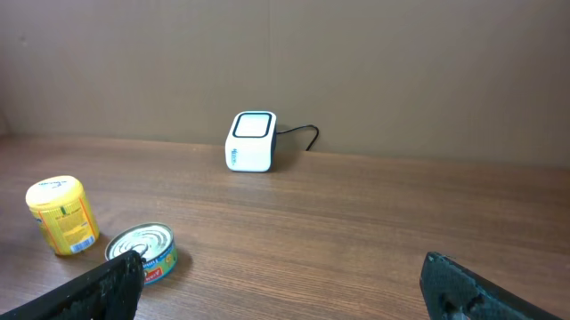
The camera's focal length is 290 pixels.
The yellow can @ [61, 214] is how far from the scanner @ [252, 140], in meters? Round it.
0.31 m

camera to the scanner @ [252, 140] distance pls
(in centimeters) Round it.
55 cm

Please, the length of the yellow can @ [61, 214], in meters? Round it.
0.10 m

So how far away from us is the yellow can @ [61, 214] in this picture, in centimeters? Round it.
34 cm

